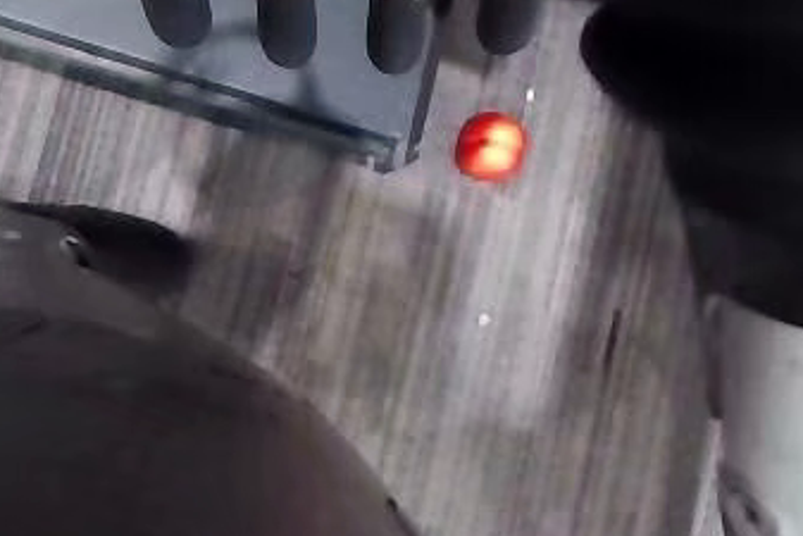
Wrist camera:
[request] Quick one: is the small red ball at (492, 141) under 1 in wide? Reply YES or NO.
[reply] NO
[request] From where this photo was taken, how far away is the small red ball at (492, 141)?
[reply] 21.4 in
